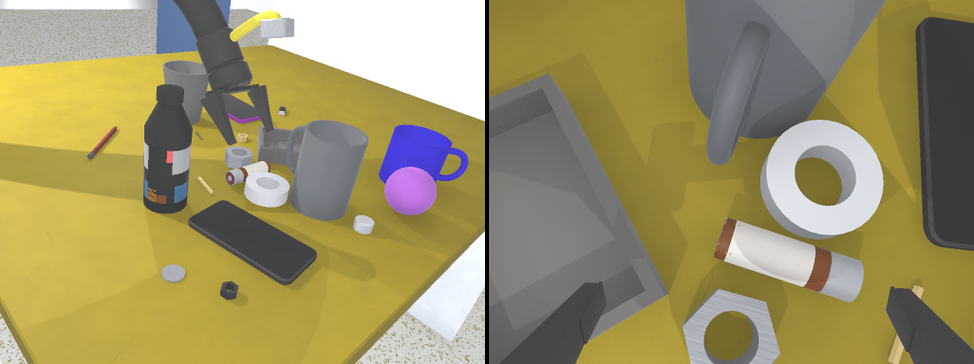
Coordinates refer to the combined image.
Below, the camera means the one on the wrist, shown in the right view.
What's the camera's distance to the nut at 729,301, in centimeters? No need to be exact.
Roughly 16 cm from the viewpoint.
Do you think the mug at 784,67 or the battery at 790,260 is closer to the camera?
The mug, I think.
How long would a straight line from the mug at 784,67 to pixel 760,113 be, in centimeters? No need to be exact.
Estimated: 4 cm.
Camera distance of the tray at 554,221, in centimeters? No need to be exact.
Its depth is about 18 cm.
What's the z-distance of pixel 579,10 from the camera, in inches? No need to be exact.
Maybe 9 in.
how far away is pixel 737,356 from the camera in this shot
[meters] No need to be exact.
It's about 0.18 m away.
